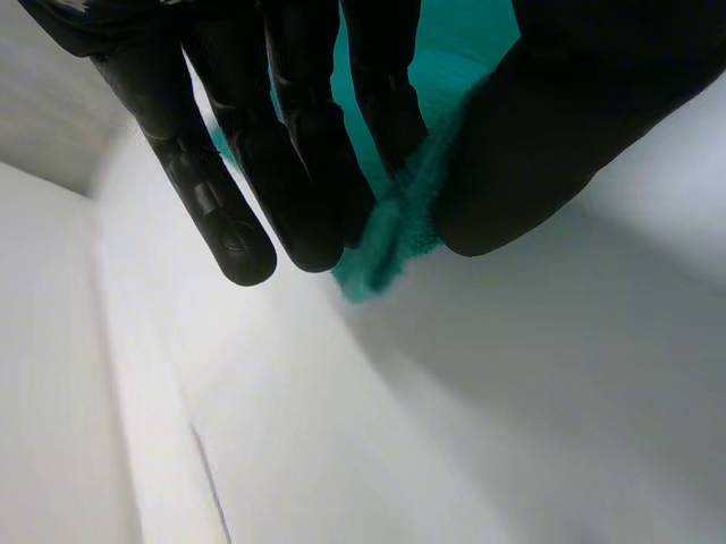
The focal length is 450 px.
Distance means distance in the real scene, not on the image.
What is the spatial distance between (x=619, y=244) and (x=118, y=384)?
0.38 metres

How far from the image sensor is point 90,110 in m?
0.62

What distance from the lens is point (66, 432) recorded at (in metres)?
0.32

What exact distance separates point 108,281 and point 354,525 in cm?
41.0

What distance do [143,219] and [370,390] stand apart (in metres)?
0.38

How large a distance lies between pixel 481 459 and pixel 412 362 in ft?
0.16

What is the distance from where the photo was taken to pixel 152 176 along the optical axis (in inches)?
19.60

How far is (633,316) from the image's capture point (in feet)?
0.46

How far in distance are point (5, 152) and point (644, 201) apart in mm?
751

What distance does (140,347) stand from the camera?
36.6 cm

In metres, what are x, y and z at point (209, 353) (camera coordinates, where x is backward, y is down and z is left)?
(-0.293, 0.051, 0.102)

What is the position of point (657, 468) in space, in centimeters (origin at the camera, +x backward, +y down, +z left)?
(-12.5, 5.5, -8.3)

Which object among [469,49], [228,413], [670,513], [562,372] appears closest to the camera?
[670,513]

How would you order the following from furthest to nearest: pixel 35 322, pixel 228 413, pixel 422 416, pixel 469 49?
pixel 35 322 > pixel 228 413 > pixel 469 49 > pixel 422 416

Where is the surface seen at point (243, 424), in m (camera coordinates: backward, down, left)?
(-0.247, 0.083, 0.067)

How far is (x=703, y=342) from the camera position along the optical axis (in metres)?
0.13

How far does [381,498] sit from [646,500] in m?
0.09

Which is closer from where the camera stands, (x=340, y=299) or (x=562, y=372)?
(x=562, y=372)

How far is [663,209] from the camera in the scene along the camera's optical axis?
0.479 ft

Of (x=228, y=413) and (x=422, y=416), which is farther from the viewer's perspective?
(x=228, y=413)

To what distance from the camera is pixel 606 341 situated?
5.67 inches

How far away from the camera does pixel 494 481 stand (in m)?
0.15

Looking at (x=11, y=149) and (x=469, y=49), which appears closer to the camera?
(x=469, y=49)
